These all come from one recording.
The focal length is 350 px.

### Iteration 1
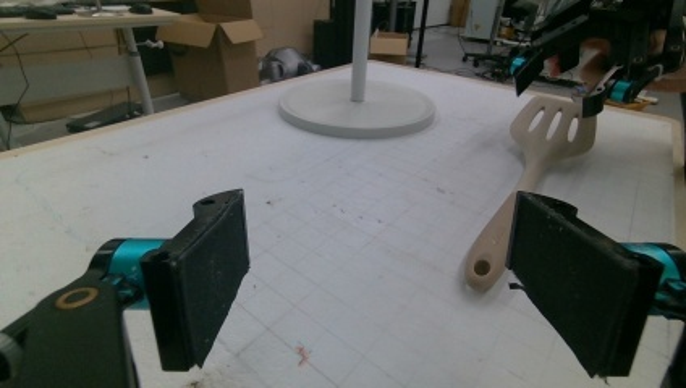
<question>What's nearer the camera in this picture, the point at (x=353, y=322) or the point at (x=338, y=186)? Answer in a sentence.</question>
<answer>That's the point at (x=353, y=322).</answer>
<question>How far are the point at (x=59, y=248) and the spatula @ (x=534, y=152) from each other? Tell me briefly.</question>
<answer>Around 40.1 cm, point to point.</answer>
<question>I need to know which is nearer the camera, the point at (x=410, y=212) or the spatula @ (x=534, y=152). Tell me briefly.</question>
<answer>Closer: the point at (x=410, y=212)</answer>

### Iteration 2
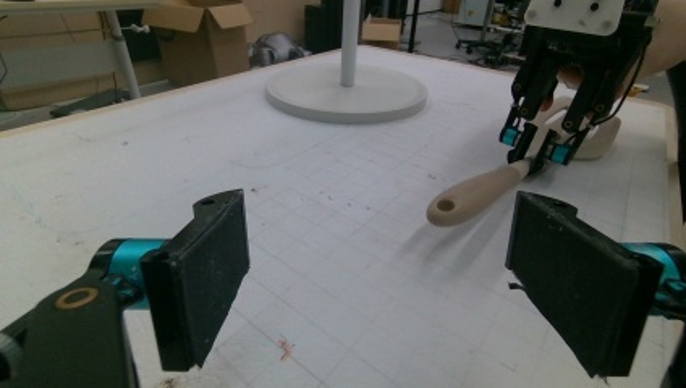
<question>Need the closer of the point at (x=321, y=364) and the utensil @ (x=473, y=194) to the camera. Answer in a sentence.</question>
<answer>The nearer one is the point at (x=321, y=364).</answer>
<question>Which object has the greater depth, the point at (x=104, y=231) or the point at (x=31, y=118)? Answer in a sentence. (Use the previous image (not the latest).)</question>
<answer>The point at (x=31, y=118) sits farther back.</answer>

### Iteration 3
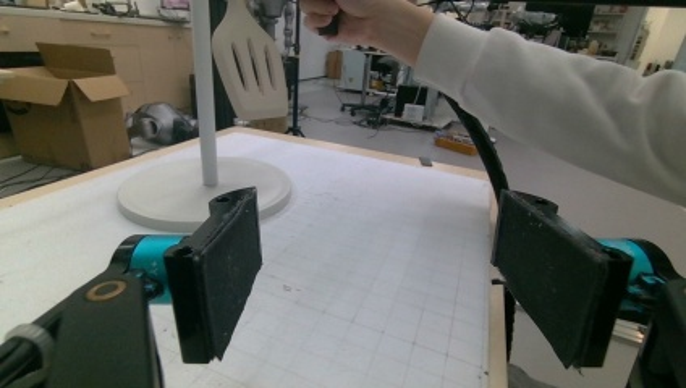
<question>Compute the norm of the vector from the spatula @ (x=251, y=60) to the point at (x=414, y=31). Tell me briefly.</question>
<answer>Looks like 18.0 cm.</answer>
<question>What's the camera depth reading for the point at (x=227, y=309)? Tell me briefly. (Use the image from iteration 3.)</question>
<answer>7.5 cm from the camera.</answer>

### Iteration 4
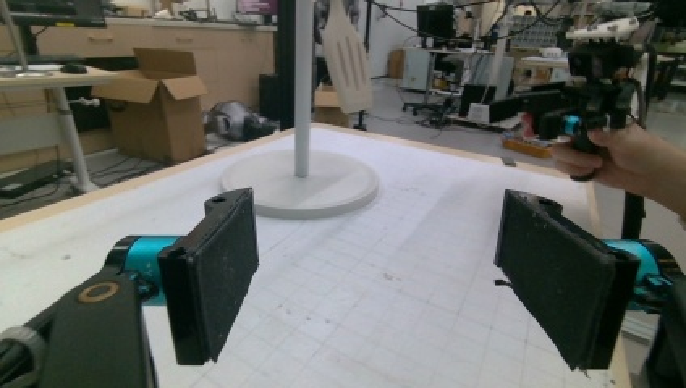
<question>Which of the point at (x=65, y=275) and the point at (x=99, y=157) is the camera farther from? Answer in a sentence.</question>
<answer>The more distant is the point at (x=99, y=157).</answer>
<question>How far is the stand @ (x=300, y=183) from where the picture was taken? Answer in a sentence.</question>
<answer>The stand @ (x=300, y=183) sits about 44.9 cm away.</answer>
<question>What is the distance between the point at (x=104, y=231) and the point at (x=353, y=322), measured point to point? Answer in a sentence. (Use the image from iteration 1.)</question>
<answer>My estimate is 18.9 cm.</answer>
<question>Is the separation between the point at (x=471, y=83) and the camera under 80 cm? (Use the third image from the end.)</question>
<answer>yes</answer>
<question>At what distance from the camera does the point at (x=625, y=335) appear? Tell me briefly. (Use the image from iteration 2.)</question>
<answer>Depth: 6.4 cm.</answer>
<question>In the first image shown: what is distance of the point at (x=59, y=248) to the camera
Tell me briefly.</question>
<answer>Roughly 23.2 cm from the viewpoint.</answer>
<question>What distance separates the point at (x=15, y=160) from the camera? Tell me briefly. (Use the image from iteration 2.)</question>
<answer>29.7 cm or so.</answer>
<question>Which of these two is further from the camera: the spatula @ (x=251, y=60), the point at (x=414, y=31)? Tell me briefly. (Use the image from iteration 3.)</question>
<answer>the point at (x=414, y=31)</answer>
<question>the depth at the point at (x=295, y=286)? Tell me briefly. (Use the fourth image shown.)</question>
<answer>28.8 cm or so.</answer>
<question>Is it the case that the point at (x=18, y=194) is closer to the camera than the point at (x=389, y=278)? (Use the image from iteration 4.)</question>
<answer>no</answer>
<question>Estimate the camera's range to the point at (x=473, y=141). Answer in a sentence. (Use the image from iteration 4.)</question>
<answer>The camera is 294.9 cm from the point at (x=473, y=141).</answer>
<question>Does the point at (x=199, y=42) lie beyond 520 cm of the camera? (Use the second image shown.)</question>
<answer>no</answer>
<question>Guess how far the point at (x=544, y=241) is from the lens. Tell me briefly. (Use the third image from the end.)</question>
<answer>8.7 cm, roughly.</answer>
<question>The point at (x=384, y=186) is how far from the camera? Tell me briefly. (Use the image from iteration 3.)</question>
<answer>51.5 cm from the camera.</answer>
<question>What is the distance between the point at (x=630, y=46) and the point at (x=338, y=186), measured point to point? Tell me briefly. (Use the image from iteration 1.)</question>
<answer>Approximately 26.0 cm.</answer>
